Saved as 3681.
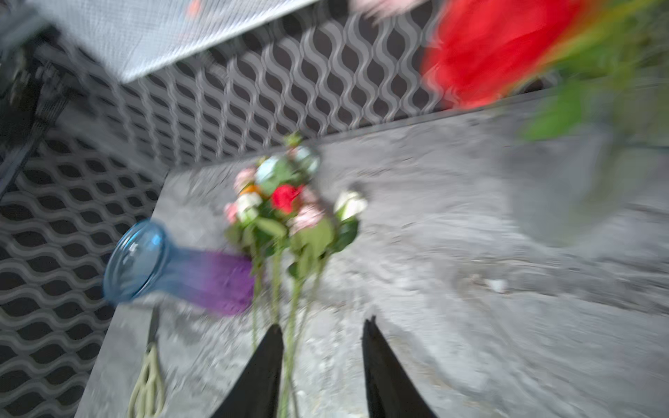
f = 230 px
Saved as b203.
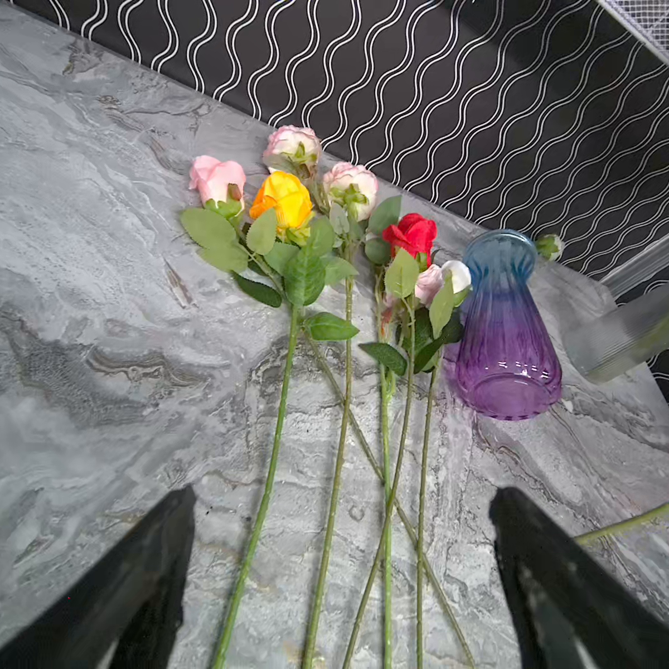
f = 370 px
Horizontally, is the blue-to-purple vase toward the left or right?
right

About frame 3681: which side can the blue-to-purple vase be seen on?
left

